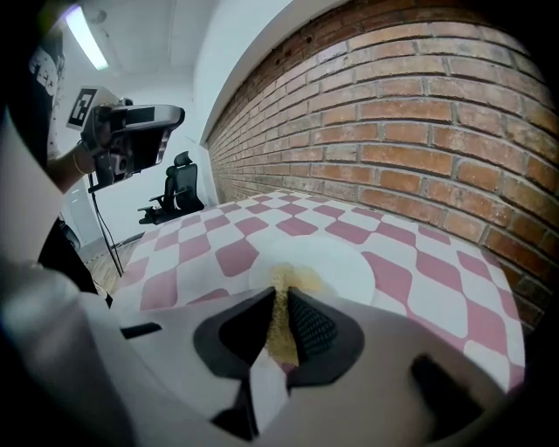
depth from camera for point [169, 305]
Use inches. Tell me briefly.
From the viewpoint of this photo, point [169, 305] is 4.8 in away.

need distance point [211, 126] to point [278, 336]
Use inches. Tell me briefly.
distance from point [211, 126] to point [278, 336] is roughly 77.3 in

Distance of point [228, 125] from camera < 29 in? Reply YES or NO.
NO

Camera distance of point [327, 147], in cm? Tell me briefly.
The estimated depth of point [327, 147] from the camera is 38.6 cm.

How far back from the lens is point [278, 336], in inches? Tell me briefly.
The z-distance from the camera to point [278, 336] is 3.7 in.

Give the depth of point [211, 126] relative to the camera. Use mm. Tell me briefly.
The estimated depth of point [211, 126] from the camera is 1280 mm.

